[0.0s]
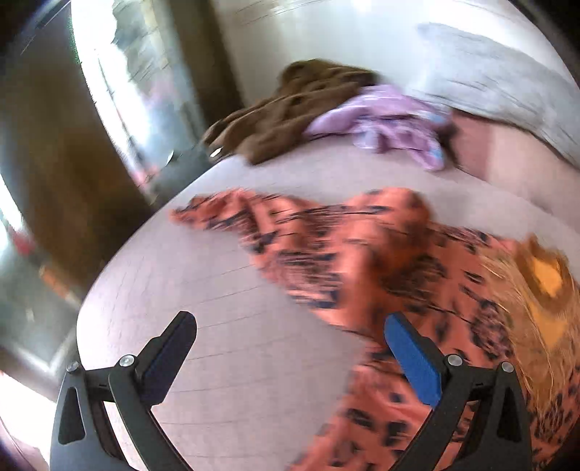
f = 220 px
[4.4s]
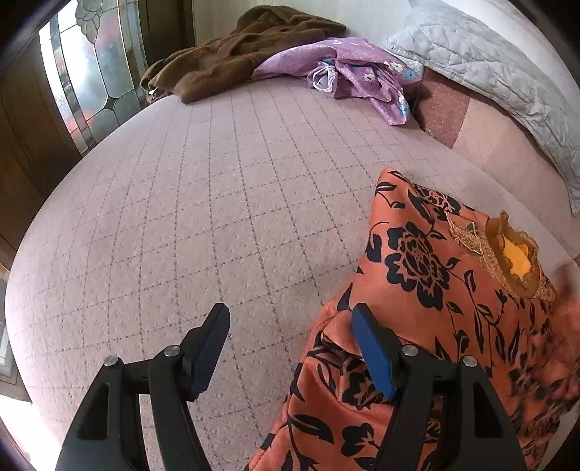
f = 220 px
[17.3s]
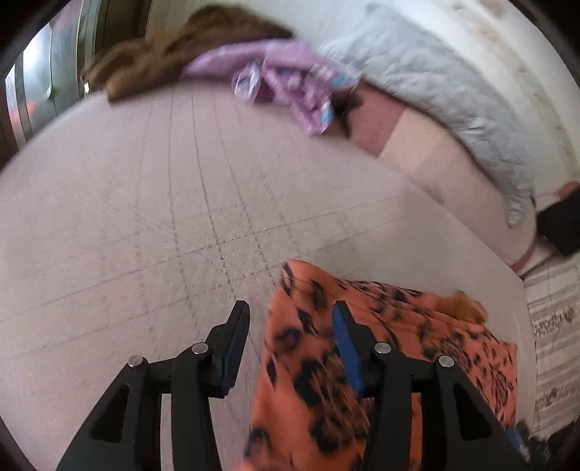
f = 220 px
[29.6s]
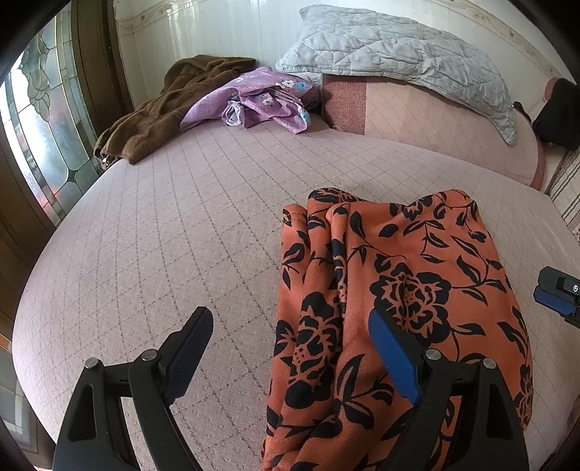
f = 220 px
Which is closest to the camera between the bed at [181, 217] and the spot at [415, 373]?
The spot at [415, 373]
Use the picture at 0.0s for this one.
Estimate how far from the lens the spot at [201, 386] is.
0.182 m
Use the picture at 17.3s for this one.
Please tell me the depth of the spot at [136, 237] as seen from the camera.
0.156 m
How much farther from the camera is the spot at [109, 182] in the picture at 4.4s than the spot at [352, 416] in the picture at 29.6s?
0.134 m
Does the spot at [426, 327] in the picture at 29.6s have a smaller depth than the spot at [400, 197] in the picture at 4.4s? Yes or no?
Yes
